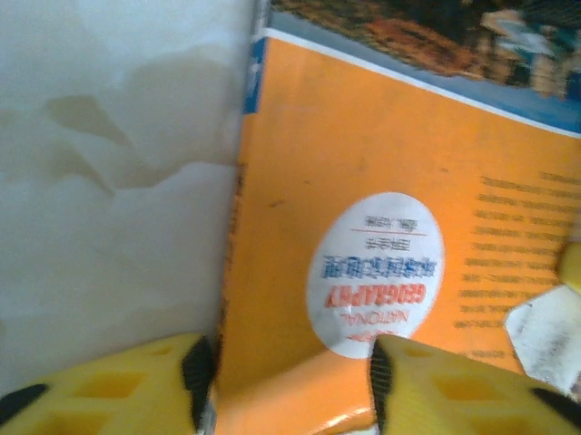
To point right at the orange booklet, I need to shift 35 millimeters to the right and 32 millimeters up.
